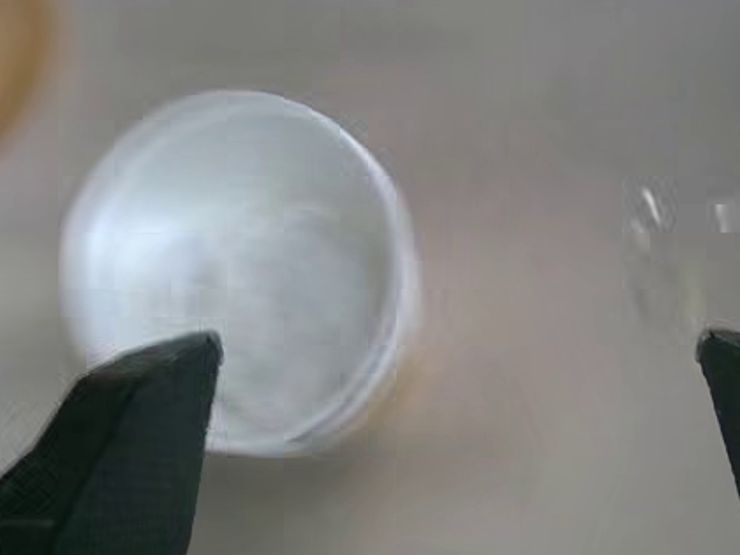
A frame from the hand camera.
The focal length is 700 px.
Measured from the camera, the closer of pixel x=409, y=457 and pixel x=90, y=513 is pixel x=90, y=513.
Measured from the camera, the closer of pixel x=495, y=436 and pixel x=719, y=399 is pixel x=719, y=399.
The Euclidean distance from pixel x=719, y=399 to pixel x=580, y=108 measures 160 mm.
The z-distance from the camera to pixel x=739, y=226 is 213 mm.
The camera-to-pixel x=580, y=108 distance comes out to 233 mm.
